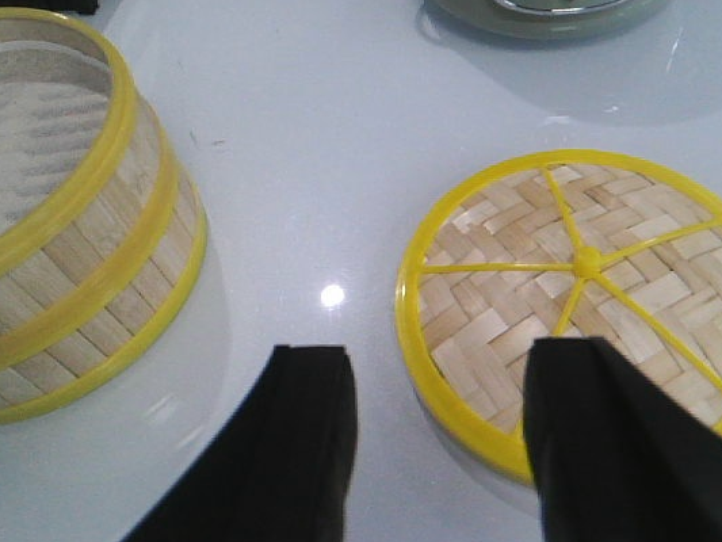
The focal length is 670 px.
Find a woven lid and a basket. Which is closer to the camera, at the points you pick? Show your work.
Woven lid: at (577, 244), depth ≈ 37.9 cm
Basket: at (100, 218), depth ≈ 34.4 cm
Comparison: 34.4 < 37.9
Closer: basket
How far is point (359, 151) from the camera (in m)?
0.490
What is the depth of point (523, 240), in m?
0.391
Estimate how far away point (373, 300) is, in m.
0.414
